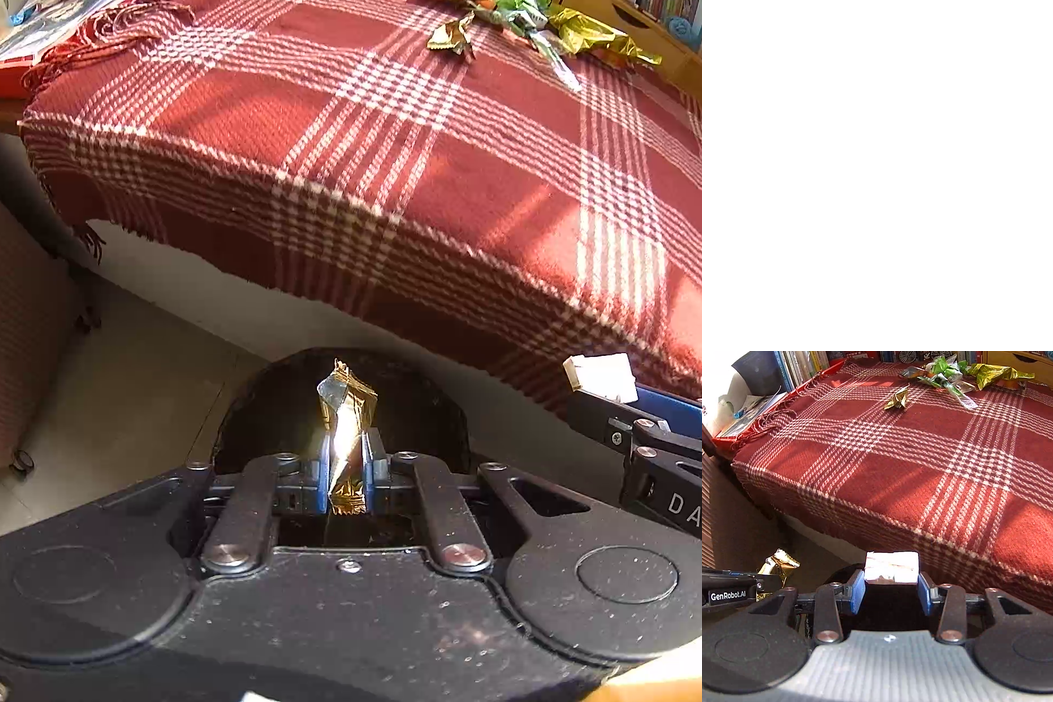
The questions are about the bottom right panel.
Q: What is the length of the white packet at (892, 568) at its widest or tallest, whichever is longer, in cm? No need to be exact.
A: It comes to about 4 centimetres.
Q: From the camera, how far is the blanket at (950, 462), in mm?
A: 275 millimetres from the camera.
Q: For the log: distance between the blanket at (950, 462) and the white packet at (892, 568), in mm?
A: ~190 millimetres
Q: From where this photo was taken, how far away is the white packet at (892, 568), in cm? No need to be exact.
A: Roughly 15 centimetres.
